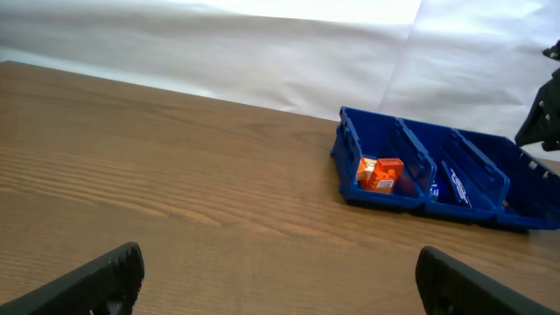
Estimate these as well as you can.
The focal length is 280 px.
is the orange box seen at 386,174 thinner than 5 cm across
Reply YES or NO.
YES
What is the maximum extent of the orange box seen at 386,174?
About 5.0 cm, I think.
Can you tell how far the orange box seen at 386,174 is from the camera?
That's 38.0 cm.
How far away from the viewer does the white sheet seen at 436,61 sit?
53.4 cm, roughly.
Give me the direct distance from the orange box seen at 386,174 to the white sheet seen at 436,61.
Roughly 30.1 cm.
